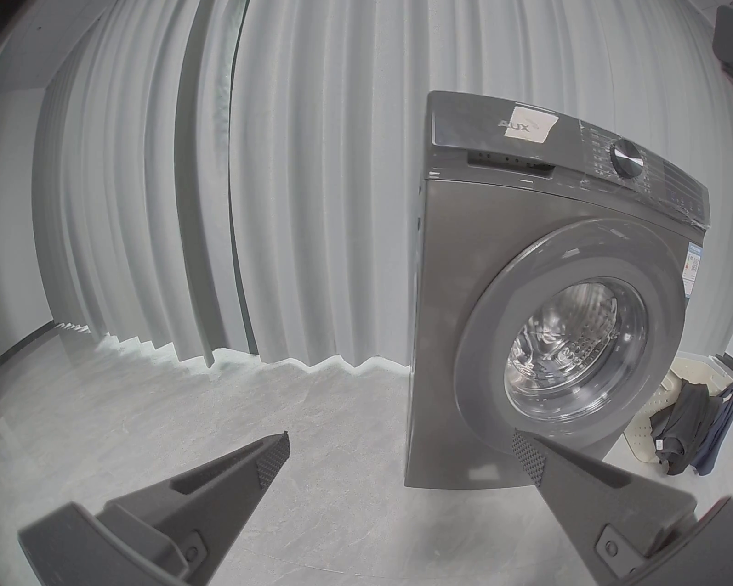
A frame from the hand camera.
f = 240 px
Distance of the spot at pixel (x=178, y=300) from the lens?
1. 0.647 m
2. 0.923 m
2
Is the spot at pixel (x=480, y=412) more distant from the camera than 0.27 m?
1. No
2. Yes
2
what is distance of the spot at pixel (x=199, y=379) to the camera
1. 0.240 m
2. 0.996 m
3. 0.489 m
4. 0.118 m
2
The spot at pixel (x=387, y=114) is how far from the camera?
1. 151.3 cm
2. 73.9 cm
2
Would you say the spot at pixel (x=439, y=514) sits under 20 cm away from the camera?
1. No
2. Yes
1
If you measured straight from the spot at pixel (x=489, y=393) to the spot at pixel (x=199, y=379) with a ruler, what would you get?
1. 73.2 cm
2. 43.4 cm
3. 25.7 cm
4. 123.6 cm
4
